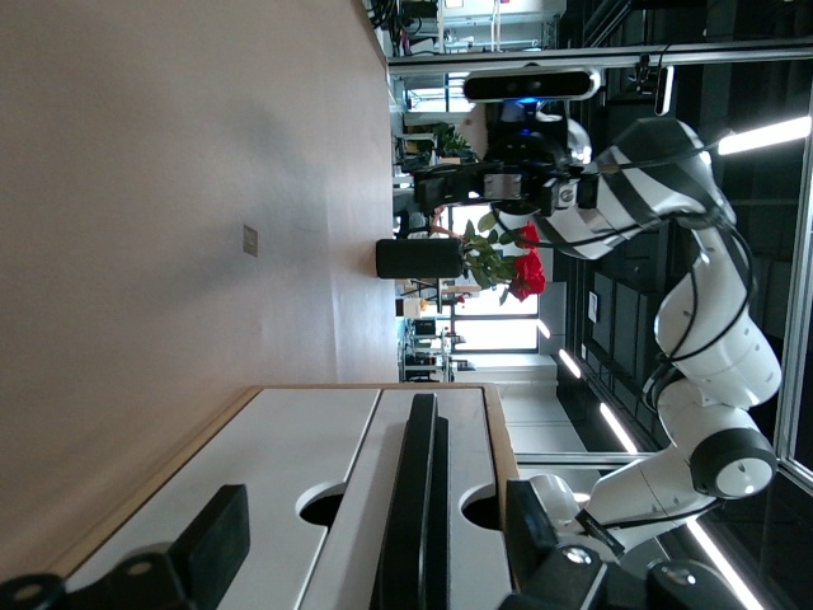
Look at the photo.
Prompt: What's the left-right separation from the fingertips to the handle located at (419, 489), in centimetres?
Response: right 1.4 cm

